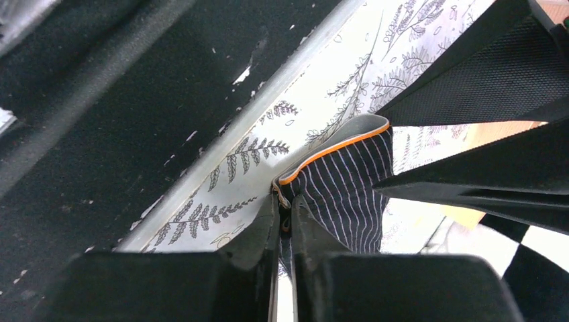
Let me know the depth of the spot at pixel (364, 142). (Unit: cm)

15.2

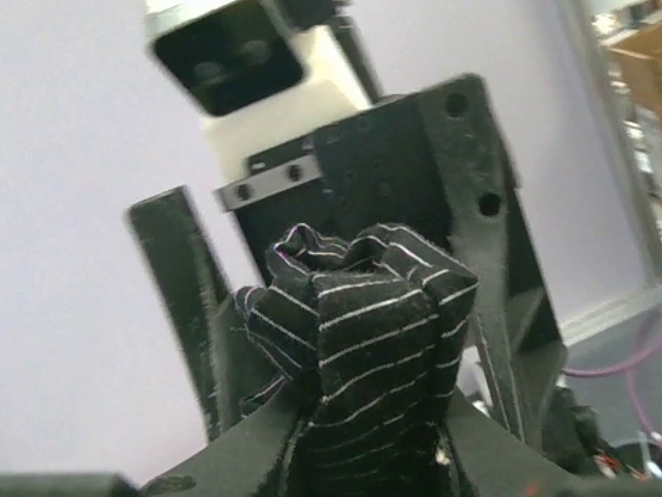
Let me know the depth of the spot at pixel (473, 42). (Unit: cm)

72.7

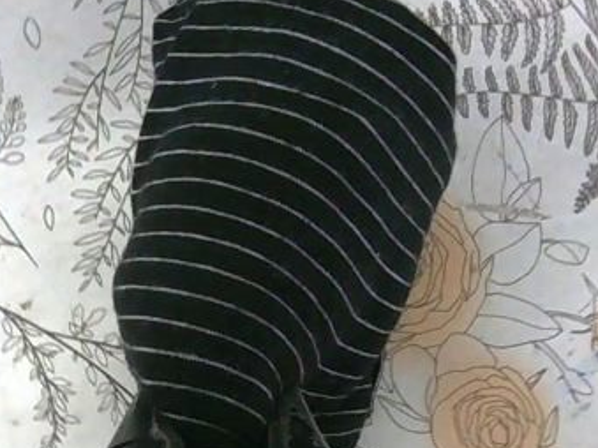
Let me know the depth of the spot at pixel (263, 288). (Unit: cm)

12.8

